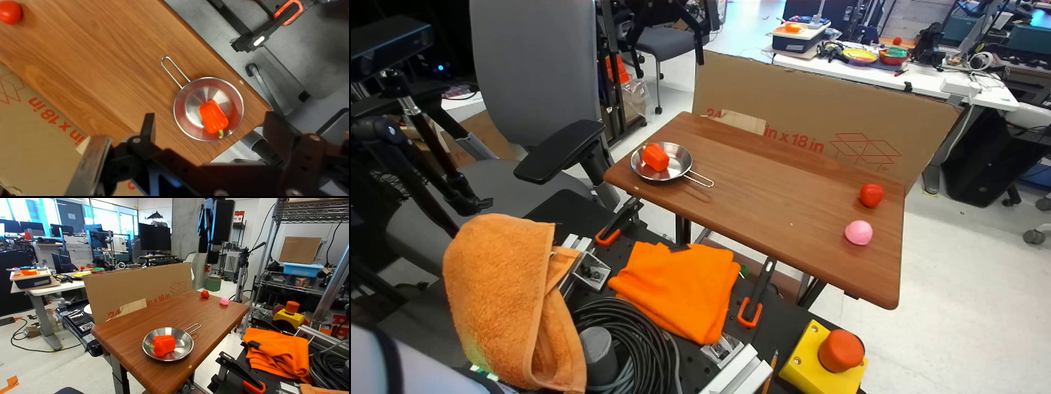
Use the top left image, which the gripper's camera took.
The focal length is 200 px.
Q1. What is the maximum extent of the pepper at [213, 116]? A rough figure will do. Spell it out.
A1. Seven centimetres

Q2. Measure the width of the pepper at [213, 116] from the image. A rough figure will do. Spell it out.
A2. Five centimetres

